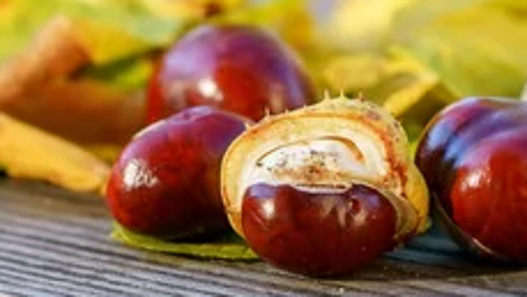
[INFO] viewer distance to the cracked chestnut shell near (323, 187): 23 inches.
[INFO] the chestnut shell husk near (330, 160) camera distance: 23 inches.
[INFO] measured depth of pixel (424, 21): 27 inches.
[INFO] estimated depth of pixel (217, 139): 24 inches.
